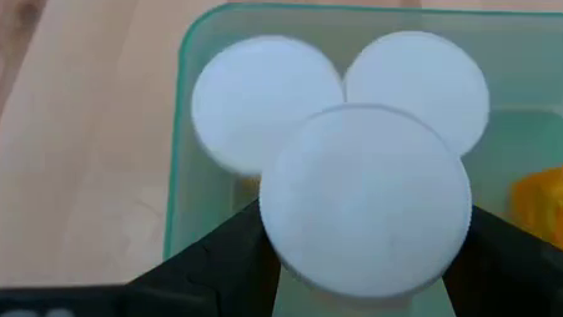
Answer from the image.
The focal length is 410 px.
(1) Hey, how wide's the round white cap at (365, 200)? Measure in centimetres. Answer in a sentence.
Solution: It's about 4.3 cm across.
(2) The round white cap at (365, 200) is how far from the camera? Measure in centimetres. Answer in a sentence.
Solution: It's about 8.7 cm away.
